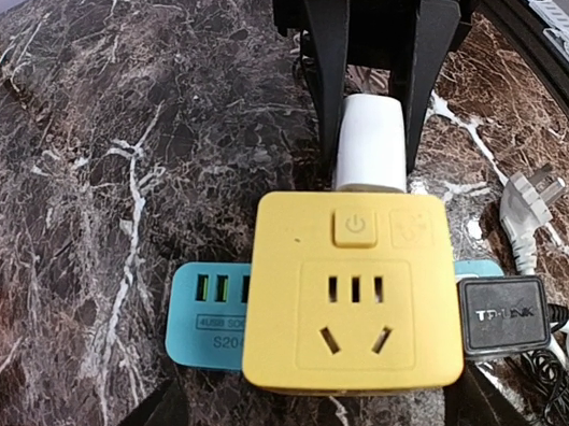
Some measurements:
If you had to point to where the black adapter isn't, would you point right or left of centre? left
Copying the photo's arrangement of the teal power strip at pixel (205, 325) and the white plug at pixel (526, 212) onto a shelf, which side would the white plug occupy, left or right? right
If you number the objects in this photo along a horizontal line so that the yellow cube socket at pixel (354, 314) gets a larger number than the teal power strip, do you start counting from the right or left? left
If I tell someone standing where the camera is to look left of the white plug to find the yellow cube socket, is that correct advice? yes
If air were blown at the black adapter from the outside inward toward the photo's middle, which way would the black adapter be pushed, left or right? left
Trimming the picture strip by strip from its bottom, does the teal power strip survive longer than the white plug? no
